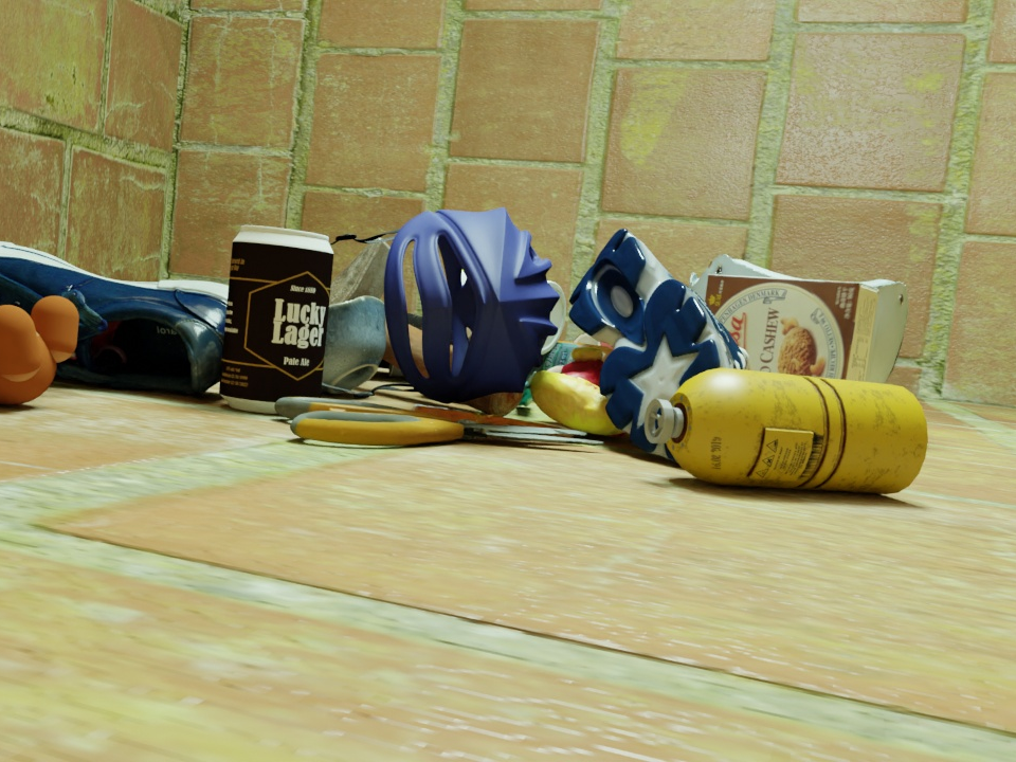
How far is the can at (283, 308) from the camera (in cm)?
70.0
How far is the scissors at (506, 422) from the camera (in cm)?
74.4
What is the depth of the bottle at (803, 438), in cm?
58.1
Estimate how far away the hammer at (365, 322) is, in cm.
91.8
